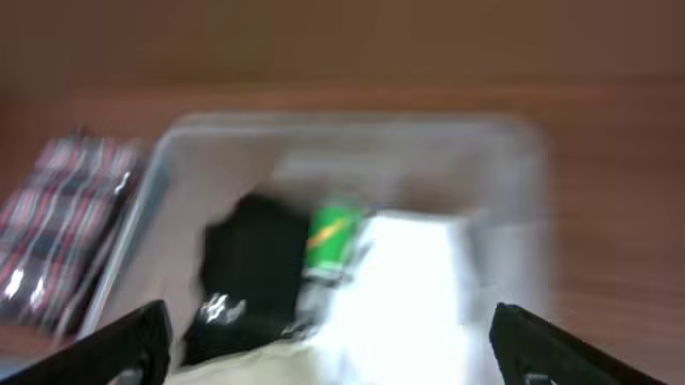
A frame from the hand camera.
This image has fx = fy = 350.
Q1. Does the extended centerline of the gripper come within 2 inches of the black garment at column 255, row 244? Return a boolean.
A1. False

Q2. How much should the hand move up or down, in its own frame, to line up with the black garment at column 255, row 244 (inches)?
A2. 3.6 down

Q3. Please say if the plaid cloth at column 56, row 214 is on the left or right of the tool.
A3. left

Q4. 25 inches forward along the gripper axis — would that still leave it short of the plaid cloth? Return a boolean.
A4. False

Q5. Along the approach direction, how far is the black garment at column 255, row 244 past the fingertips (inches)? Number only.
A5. 7.0

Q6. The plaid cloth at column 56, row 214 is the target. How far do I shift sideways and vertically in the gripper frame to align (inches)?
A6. 12.1 left, 4.2 down

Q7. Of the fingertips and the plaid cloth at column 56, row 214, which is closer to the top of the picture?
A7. The plaid cloth at column 56, row 214

